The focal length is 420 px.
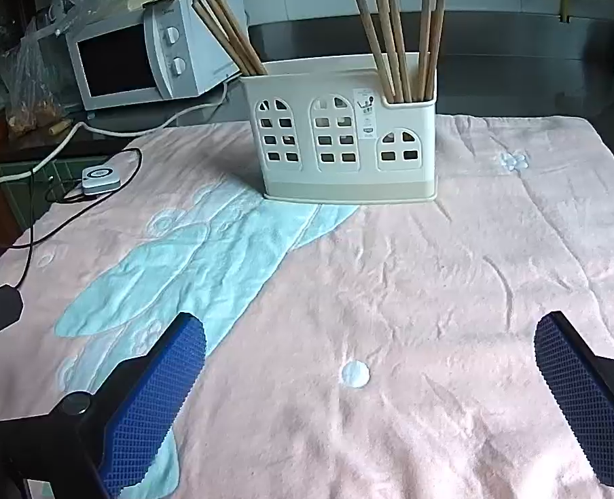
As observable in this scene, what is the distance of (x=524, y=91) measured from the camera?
700 mm

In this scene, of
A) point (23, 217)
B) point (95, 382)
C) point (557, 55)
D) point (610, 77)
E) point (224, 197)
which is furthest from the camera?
point (23, 217)

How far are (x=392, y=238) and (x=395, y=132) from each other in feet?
0.338

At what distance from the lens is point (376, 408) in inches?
9.89

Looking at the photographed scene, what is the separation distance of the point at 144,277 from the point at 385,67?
0.994 ft

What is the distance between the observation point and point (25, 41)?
1.022 meters

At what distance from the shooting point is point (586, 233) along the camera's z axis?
0.329 meters

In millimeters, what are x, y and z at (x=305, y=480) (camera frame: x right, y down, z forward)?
(-5, 137, 220)

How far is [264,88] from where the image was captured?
0.393 meters

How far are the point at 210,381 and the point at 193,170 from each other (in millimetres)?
361

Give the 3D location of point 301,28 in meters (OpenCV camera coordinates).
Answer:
(-0.030, -0.626, 1.081)

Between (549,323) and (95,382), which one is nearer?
(549,323)

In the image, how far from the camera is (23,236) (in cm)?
51.2

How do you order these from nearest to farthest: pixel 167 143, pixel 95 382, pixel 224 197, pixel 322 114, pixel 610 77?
pixel 95 382 → pixel 322 114 → pixel 224 197 → pixel 167 143 → pixel 610 77

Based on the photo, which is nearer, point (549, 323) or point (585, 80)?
point (549, 323)

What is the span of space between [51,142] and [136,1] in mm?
428

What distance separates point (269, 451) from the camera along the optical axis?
241mm

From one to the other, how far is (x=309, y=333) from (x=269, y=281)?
73 mm

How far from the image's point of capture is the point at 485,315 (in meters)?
0.289

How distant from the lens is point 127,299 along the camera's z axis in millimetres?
376

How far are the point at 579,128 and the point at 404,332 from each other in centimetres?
44.7

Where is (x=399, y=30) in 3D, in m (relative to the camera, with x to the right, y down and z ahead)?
(0.070, -0.174, 0.296)

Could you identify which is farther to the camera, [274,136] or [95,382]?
[274,136]
